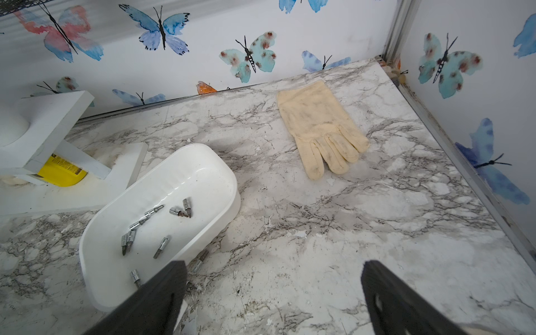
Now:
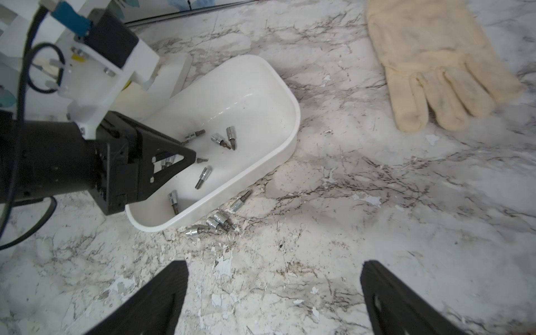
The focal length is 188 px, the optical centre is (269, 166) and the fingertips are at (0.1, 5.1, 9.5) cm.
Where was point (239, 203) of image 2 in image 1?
[199, 263]
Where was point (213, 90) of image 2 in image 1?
[168, 172]
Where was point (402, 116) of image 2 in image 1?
[309, 169]
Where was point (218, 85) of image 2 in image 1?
[172, 168]
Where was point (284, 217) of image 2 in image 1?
[238, 265]
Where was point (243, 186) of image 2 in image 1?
[202, 245]
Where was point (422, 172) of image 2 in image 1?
[329, 205]
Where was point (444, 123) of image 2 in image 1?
[333, 170]
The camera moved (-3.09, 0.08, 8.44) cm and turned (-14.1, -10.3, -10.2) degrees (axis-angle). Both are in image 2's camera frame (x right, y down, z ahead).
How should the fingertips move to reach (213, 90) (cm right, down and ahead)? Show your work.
Match in image 1: (168, 172)
Lens distortion: small, but non-square pixels can throw off triangulation
Depth by eye ≈ 29.3 cm
Right of the camera ≈ -8.7 cm
Down from the camera ≈ -11.1 cm
From the fingertips = (right, down, depth) - fingertips = (-8.7, -11.1, 29.3) - (0.1, 5.1, 9.5) = (-8.8, -16.2, 19.8) cm
If I closed now, would that point be between the fingertips? no
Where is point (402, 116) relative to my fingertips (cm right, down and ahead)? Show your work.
Match in image 1: (309, 169)
Lens distortion: small
With the camera's turn undone = (309, 169) rotated by (14.1, 10.3, 10.2) degrees = (351, 132)
Parallax in x = 351 - 402 = -51 px
Pixels from centre = 351 - 269 = 82 px
Depth = (focal length · move right - pixels from centre · move ahead) / parallax = (188 · (-3.09) - 82 · 8.44) / (-51) = (-580.92 - 692.08) / (-51) = -1273 / (-51) = 25.0 cm
Right of the camera ≈ 17.8 cm
Down from the camera ≈ -6.1 cm
From the fingertips = (right, down, depth) - fingertips = (17.8, -6.1, 25.0) - (0.1, 5.1, 9.5) = (17.7, -11.2, 15.5) cm
If I closed now, would that point be between the fingertips? no
